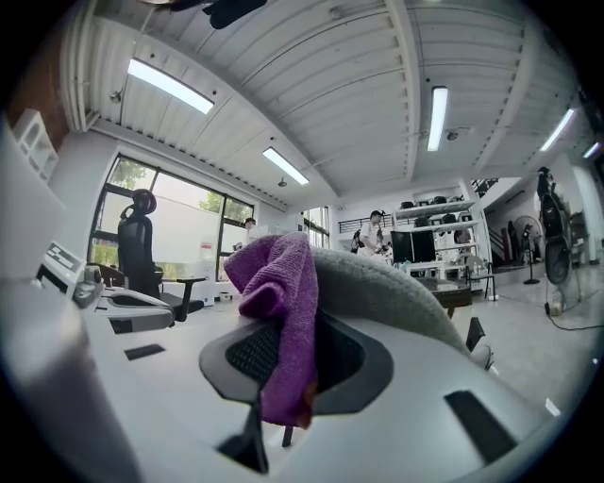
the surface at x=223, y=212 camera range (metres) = 3.42
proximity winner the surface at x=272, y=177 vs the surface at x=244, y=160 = surface at x=244, y=160
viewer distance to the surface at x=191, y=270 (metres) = 2.67
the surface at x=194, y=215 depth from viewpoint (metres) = 2.89
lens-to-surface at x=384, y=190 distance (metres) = 3.43
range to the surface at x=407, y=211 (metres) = 2.65
